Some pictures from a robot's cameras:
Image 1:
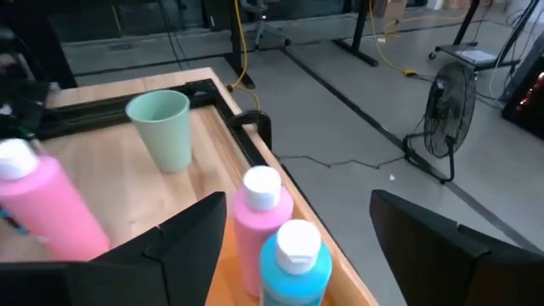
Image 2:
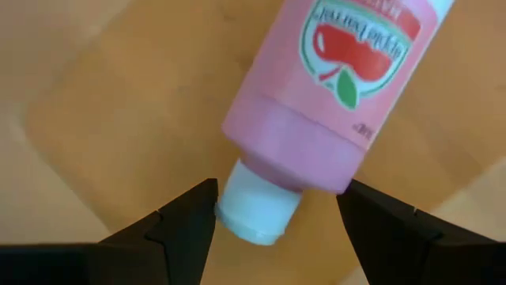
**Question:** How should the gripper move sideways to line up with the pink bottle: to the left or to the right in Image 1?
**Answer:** Left

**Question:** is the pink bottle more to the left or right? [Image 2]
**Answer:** Right

